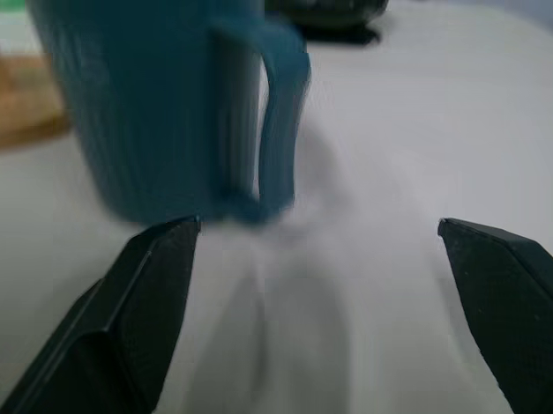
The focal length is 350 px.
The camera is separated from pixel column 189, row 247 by 9.4 cm.
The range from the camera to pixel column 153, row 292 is 6.9 cm.
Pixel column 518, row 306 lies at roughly 6.8 cm from the camera.
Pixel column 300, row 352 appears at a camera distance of 11.7 cm.
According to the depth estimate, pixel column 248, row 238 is 15.3 cm from the camera.
